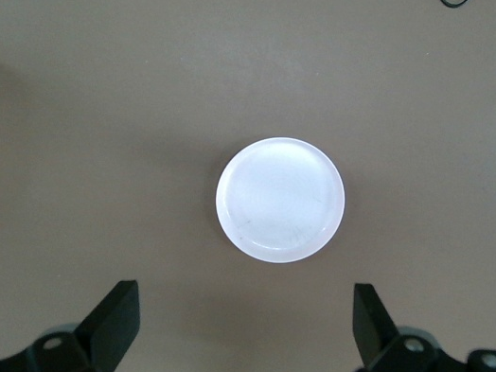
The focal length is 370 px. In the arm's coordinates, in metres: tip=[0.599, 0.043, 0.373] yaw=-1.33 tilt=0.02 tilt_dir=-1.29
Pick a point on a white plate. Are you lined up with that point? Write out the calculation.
White plate: at (281, 195)
Spot straight below the gripper: (258, 170)
Offset right in the picture ≈ 0.033 m
Offset up in the picture ≈ -0.038 m
Picture right, in the arm's axes = (cos(yaw), sin(yaw)) = (cos(-1.33), sin(-1.33)) = (0.238, -0.971)
Picture up, in the arm's axes = (-sin(yaw), cos(yaw)) = (0.971, 0.238)
Move = offset right × picture right + offset up × picture up = 0.033 × (0.238, -0.971) + (-0.038) × (0.971, 0.238) = (-0.029, -0.041) m
Goal = tip + move = (0.599, 0.043) + (-0.029, -0.041) = (0.570, 0.002) m
Length of the move = √((-0.029)² + (-0.041)²) = 0.050 m
Lined up (within 0.02 m)? 0.050 ≥ 0.02, so no
